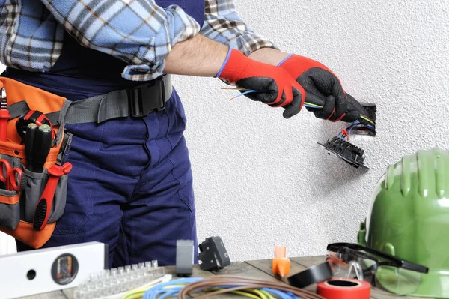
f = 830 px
The segment joining the hand tool in pouch at pixel (x=51, y=189) and the electrical wire at pixel (x=305, y=103) has a length of 2 feet.
The safety glasses are at a depth of 4 feet.
The photo places the electrical wire at pixel (x=305, y=103) at a depth of 6 feet.
